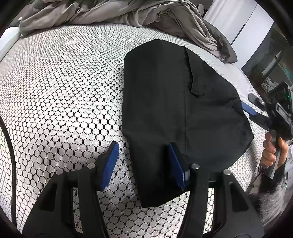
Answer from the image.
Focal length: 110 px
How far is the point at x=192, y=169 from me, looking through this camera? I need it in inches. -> Maybe 2.9in.
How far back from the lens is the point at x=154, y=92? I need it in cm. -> Somewhere near 15.5cm.
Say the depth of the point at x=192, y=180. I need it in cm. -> Its depth is about 6.8cm.
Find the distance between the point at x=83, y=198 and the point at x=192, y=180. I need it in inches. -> I'd say 2.9in.
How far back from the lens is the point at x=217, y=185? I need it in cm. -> That's 6.0cm.
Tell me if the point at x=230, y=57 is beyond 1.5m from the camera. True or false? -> False.
